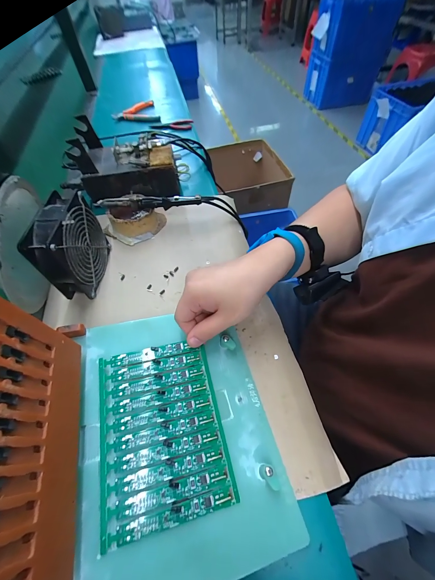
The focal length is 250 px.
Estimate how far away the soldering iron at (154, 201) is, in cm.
44.0
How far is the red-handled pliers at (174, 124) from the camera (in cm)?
73.2
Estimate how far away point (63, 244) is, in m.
0.349
